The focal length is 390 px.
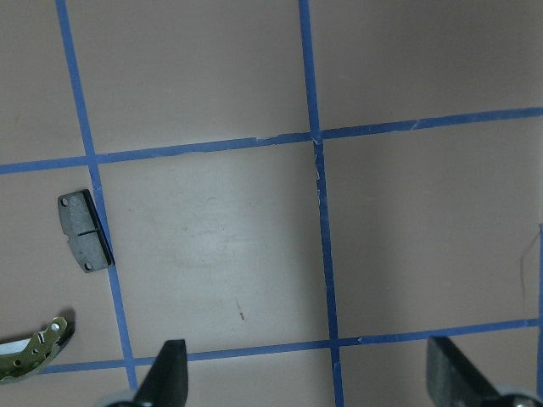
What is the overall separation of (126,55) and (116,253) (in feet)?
0.690

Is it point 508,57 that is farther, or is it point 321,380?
point 321,380

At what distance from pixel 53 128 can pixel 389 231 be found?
14.75 inches

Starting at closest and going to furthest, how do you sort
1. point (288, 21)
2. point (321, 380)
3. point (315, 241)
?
point (288, 21) → point (315, 241) → point (321, 380)

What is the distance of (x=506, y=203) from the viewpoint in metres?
0.425

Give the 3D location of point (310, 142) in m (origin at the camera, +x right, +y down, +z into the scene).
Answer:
(0.039, -0.066, 0.414)

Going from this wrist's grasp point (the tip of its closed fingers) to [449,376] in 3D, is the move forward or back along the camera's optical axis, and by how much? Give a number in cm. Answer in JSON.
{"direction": "back", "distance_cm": 3.4}

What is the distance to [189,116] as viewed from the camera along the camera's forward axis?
0.409 metres

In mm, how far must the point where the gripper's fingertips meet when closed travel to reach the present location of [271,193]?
273

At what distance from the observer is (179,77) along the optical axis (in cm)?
40.2

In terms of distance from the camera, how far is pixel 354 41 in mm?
395

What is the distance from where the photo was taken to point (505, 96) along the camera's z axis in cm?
40.4

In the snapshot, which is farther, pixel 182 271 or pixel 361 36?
pixel 182 271

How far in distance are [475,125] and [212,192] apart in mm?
285

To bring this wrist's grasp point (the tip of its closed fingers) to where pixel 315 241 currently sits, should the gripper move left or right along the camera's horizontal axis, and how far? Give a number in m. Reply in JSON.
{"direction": "right", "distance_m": 0.033}

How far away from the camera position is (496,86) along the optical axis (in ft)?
1.319

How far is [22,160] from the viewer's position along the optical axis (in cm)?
41.8

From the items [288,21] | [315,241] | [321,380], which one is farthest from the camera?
[321,380]

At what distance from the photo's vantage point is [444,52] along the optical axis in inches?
15.62

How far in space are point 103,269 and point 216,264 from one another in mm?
126

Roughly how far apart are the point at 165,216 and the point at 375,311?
258mm

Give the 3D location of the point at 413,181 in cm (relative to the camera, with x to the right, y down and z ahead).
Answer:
(15.0, -2.5, 42.1)

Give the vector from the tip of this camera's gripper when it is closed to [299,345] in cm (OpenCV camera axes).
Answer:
(1.7, 10.6, 29.7)

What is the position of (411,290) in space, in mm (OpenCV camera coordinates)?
(155, 96, 444)

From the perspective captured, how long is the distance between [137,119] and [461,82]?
13.20 inches

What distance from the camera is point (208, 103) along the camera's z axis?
407 mm

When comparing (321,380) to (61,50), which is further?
(321,380)
